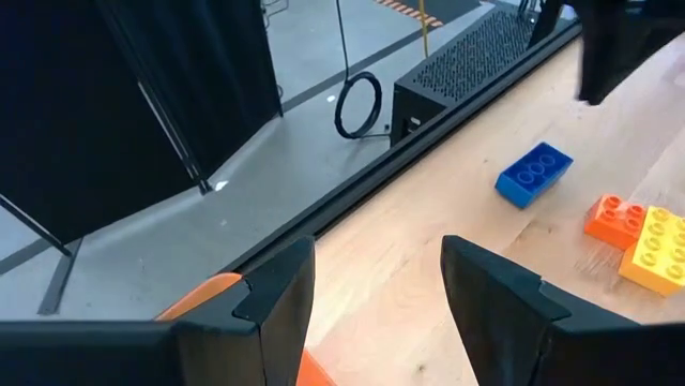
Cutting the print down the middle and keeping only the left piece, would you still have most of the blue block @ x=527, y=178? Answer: no
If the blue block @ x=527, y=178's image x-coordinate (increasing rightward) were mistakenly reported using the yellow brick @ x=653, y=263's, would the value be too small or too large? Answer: too large
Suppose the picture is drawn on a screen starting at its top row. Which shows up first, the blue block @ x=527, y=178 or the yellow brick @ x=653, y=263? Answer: the blue block
